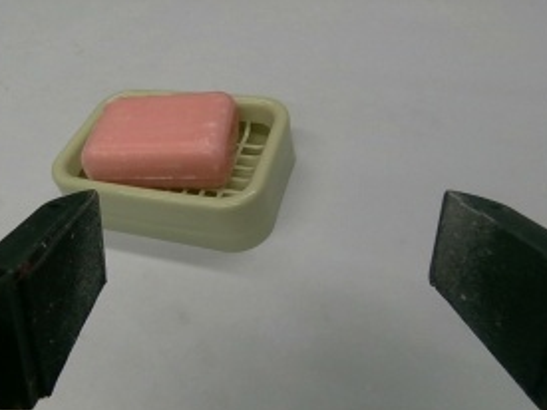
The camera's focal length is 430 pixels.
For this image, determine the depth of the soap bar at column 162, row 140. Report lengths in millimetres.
211 millimetres.
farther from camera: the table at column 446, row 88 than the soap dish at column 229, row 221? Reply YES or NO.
YES.
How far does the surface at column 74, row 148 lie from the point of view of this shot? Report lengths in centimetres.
23.7 centimetres.
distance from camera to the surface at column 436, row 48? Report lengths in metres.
0.315 metres.
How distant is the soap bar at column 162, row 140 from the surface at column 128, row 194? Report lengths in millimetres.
31 millimetres.
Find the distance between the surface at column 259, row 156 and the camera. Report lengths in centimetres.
23.7 centimetres.
